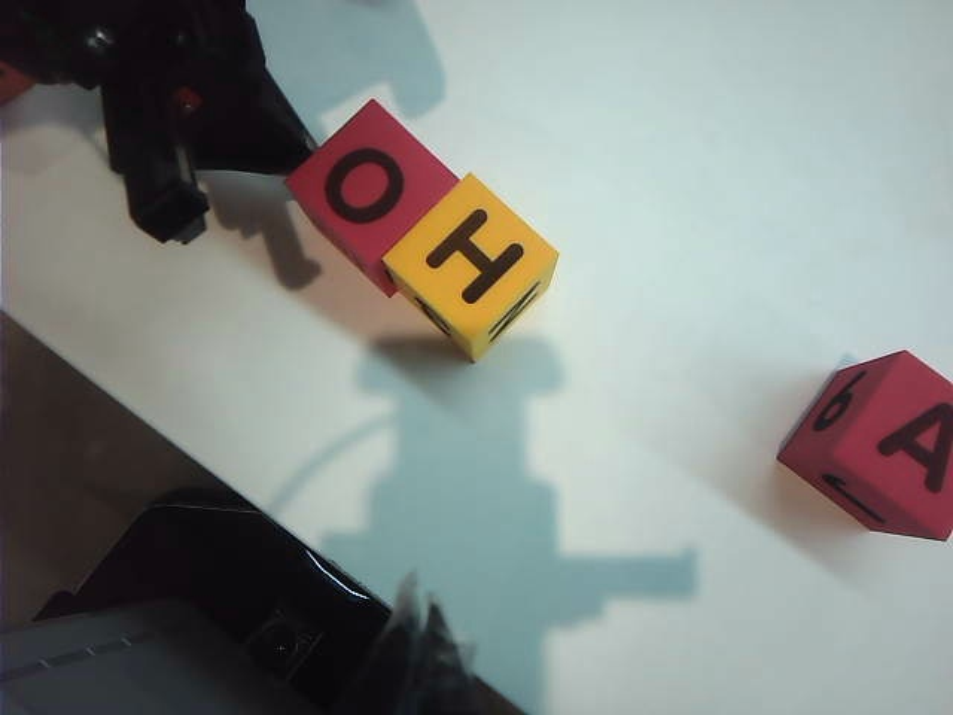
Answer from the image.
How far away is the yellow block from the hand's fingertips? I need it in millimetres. Approx. 177 mm
